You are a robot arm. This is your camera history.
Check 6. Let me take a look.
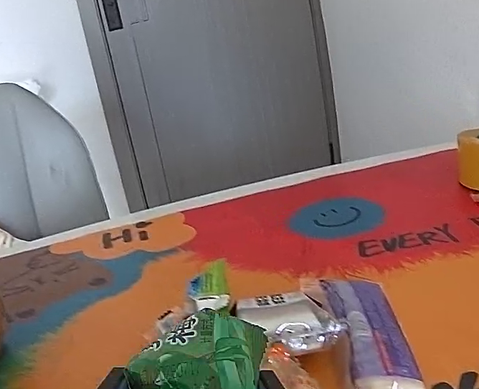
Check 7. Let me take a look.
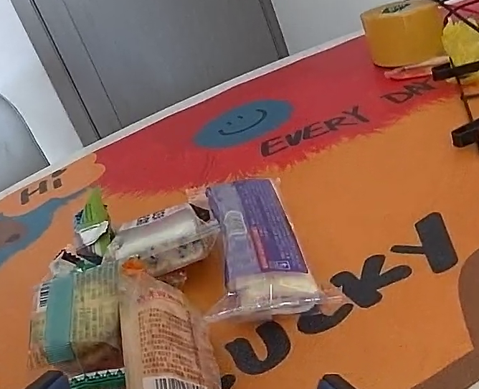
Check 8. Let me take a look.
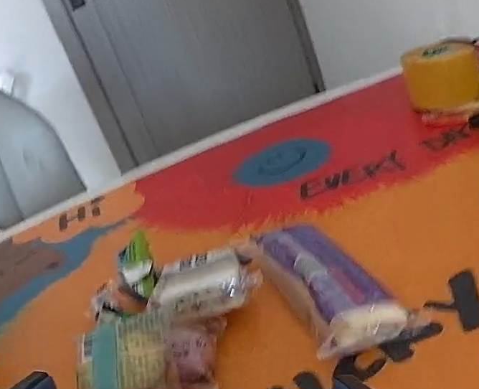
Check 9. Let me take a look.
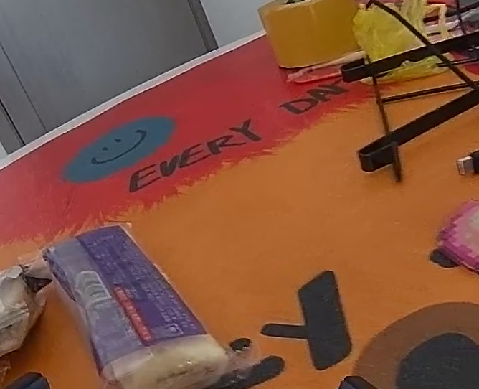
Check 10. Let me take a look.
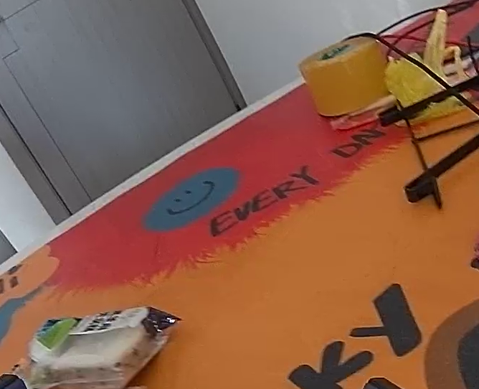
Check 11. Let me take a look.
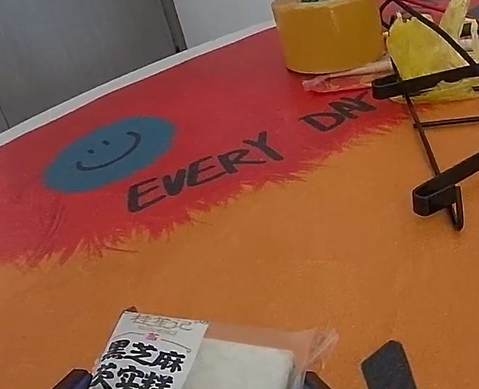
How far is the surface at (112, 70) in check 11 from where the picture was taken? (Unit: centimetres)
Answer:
188.8 cm
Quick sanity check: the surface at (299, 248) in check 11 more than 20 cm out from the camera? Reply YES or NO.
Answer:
YES
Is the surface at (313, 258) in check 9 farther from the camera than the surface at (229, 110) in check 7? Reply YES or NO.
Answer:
NO
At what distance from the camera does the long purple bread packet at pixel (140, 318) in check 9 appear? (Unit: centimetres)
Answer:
19.0 cm
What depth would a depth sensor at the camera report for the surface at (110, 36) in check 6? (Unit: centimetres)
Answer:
185.5 cm
